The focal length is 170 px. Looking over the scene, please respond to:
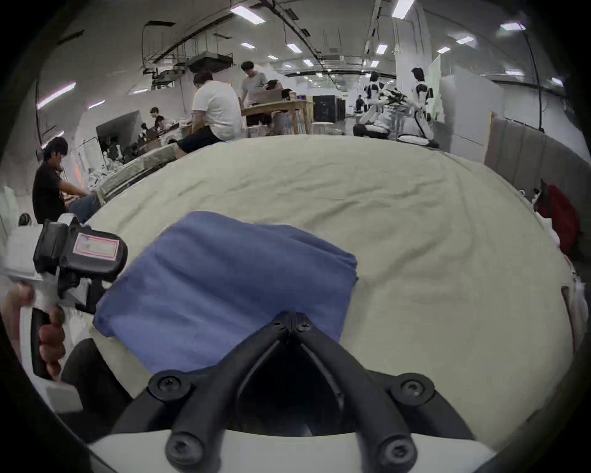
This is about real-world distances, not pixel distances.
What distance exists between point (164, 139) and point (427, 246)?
3238 mm

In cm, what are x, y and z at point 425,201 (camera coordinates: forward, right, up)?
(26.2, 23.8, 6.5)

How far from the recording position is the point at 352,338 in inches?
4.54

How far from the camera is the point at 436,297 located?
12.6cm

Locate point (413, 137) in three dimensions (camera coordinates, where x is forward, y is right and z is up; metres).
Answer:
(2.019, 1.820, 1.535)

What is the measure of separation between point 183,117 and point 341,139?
798.9 centimetres

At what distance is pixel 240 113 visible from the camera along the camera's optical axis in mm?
1407

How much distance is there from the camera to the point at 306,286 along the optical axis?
131 millimetres

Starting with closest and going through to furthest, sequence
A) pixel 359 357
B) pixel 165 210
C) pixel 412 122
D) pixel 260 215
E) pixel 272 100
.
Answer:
pixel 359 357 < pixel 260 215 < pixel 165 210 < pixel 272 100 < pixel 412 122

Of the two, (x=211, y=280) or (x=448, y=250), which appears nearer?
(x=211, y=280)

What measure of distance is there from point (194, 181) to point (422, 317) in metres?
0.570

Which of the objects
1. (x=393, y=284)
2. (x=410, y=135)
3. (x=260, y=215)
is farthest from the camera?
(x=410, y=135)

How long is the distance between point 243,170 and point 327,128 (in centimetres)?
227.6

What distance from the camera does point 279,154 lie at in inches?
22.06

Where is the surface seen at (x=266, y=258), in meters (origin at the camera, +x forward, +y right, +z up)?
(0.146, -0.025, -0.019)

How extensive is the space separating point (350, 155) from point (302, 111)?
77.58 inches

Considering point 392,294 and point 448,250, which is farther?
point 448,250

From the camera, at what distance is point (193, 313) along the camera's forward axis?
0.385 ft

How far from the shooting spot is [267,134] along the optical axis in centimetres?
273.3

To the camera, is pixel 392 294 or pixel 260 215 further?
pixel 260 215

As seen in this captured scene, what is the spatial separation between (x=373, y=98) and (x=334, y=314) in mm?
3782

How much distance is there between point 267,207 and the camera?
0.892 ft

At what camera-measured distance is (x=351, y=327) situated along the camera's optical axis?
122 millimetres
